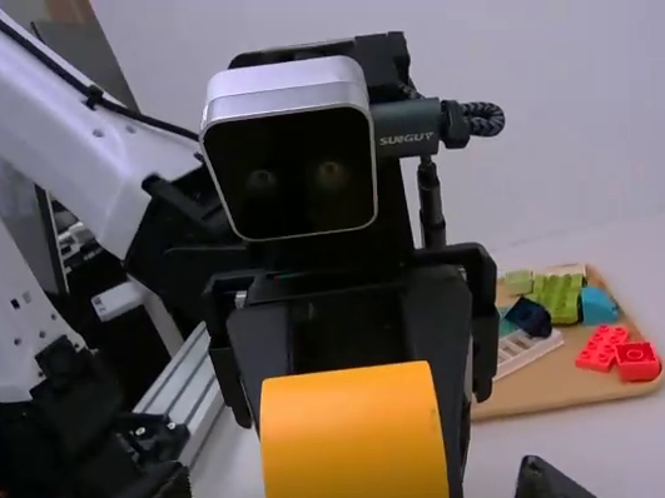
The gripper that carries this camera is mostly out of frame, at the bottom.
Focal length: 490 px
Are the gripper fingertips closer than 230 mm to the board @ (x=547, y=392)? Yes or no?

No.

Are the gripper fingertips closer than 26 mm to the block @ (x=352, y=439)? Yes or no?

Yes.

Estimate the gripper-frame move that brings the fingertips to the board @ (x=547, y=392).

Right 190 mm / down 209 mm / forward 320 mm.

